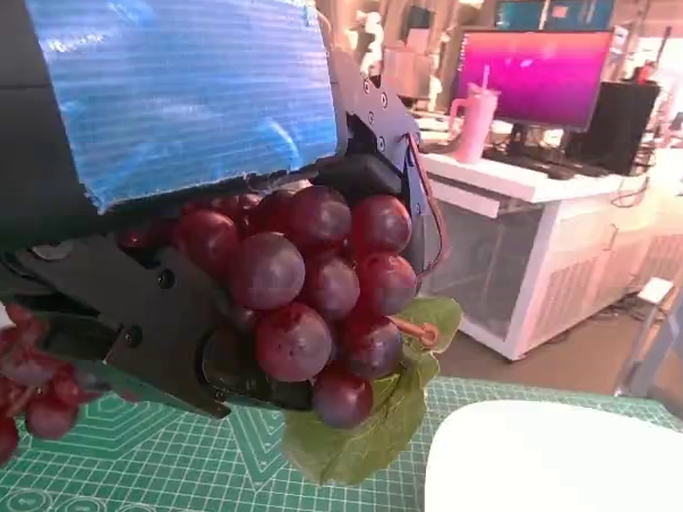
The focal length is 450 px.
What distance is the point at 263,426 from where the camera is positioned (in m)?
0.341

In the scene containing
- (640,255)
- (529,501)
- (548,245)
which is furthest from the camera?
(640,255)

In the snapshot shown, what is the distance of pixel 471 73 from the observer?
6.436ft

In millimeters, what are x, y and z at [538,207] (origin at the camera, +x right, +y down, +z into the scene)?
(752, -184, 1691)

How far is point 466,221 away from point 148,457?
175.4 cm

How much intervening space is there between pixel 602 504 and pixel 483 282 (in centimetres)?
165.5

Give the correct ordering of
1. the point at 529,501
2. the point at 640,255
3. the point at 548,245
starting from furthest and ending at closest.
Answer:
the point at 640,255
the point at 548,245
the point at 529,501

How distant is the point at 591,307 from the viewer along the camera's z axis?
7.759ft

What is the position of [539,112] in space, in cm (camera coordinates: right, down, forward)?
(82.6, -59.7, 184.0)

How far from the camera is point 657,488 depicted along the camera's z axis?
312 millimetres

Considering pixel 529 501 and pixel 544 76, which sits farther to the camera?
pixel 544 76

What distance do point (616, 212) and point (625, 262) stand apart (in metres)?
0.533

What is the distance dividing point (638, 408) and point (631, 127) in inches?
71.50

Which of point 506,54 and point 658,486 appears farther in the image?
point 506,54

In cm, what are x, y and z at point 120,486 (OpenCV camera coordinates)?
(-13.9, 14.5, 27.6)

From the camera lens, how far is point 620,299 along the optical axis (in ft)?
8.801

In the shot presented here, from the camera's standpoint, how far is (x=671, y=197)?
2594mm

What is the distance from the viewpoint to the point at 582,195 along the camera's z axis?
1.706 metres

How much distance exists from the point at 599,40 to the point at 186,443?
1974mm

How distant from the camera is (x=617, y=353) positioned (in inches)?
84.46

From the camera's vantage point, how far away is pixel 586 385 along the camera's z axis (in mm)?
1853

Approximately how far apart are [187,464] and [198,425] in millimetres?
37

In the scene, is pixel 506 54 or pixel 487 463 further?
pixel 506 54
